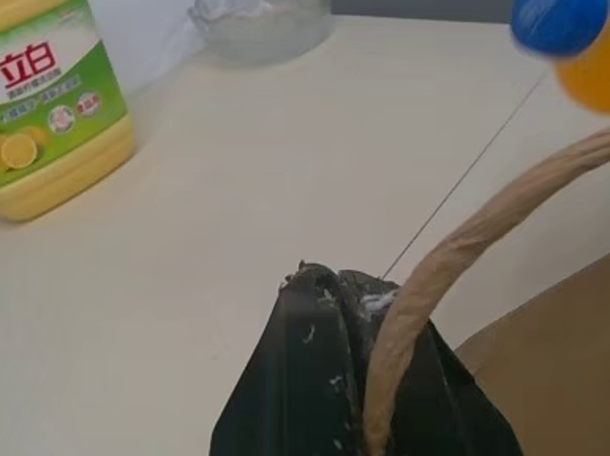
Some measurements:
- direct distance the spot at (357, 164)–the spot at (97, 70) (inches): 8.8
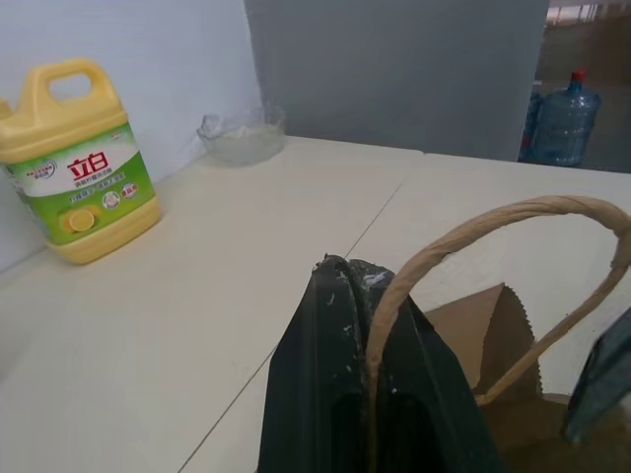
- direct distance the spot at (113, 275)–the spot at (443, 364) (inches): 19.0
